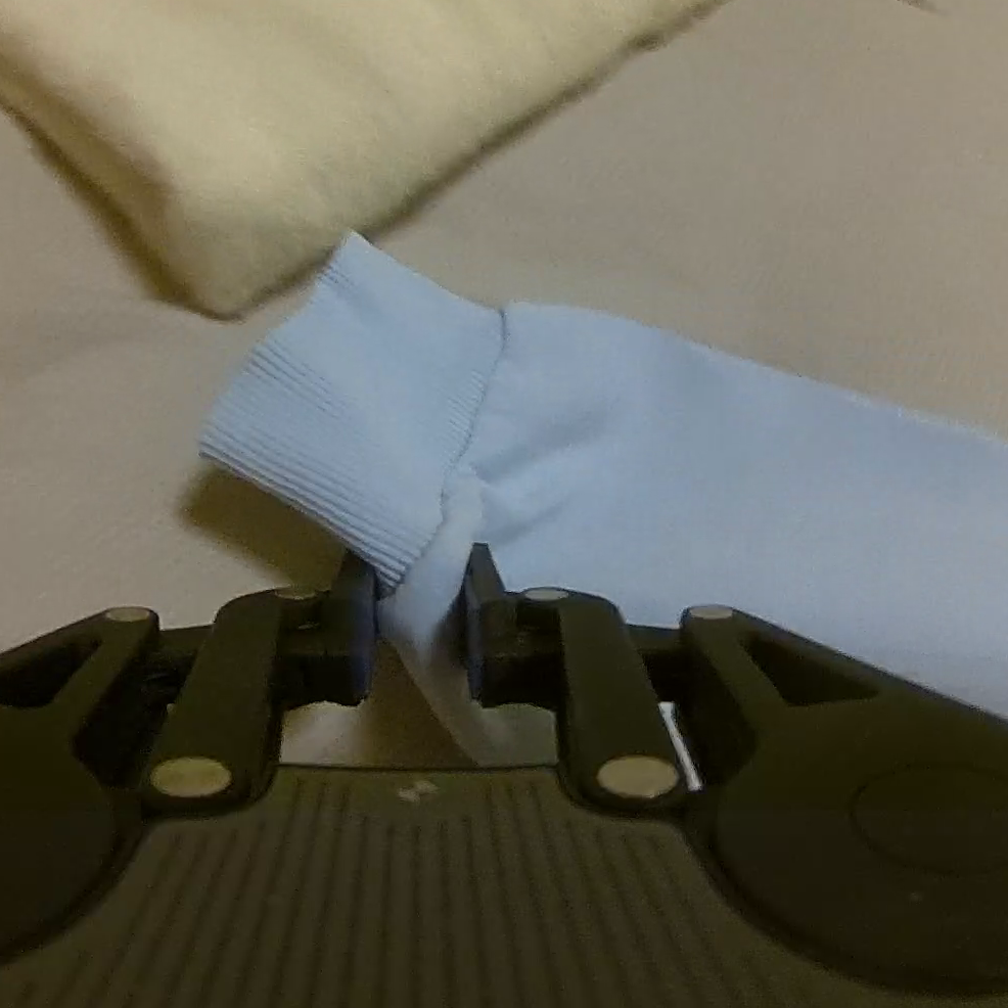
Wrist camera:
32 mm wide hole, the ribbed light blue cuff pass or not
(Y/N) N
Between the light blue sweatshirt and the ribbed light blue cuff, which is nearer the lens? The ribbed light blue cuff
